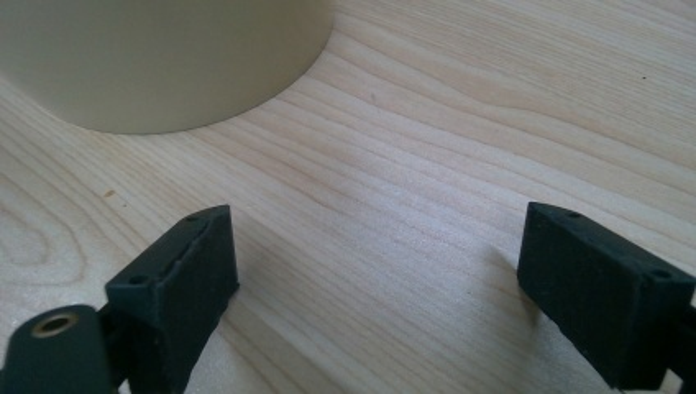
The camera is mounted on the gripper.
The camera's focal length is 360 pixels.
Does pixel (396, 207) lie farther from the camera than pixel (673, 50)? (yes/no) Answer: no
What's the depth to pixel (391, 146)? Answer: about 12.2 centimetres
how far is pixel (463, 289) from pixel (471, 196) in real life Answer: about 3.1 centimetres
